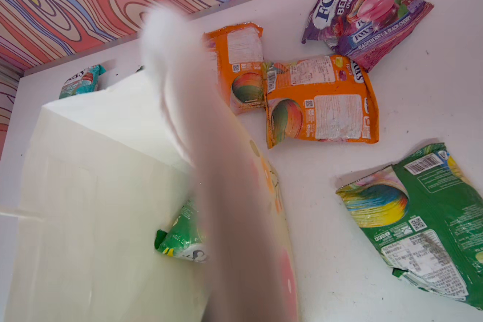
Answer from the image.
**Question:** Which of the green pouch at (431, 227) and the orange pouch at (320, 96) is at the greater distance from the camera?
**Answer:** orange pouch

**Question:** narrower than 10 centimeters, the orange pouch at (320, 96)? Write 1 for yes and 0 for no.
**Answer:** 0

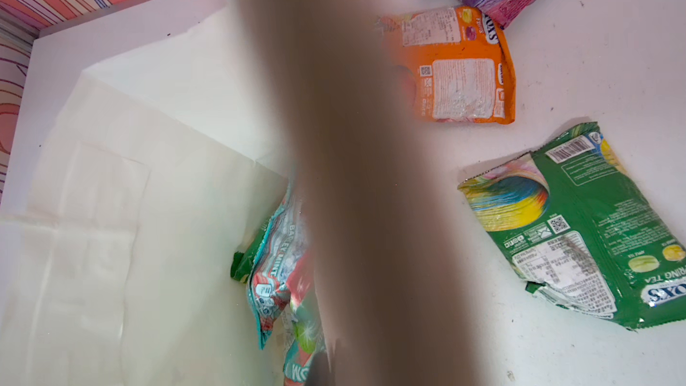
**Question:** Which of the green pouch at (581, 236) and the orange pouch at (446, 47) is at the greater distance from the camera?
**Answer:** orange pouch

